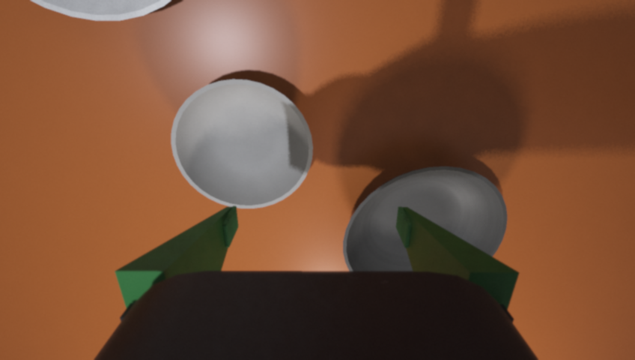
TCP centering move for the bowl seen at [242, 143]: Left: 59 mm; up: 4 mm.
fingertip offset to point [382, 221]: Right: 60 mm; down: 76 mm; forward: 124 mm.
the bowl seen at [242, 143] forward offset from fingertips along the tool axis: 106 mm.
